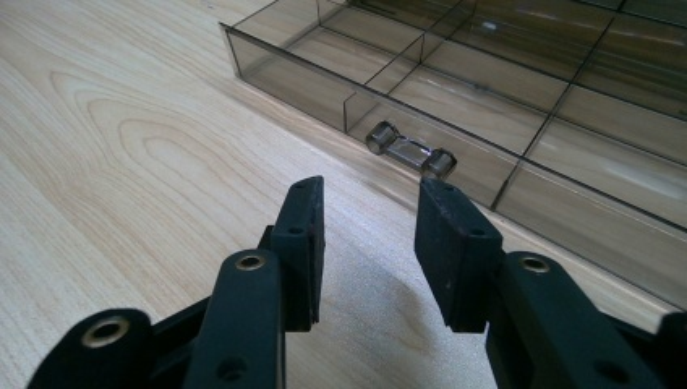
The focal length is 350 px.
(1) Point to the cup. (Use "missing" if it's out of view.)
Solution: missing
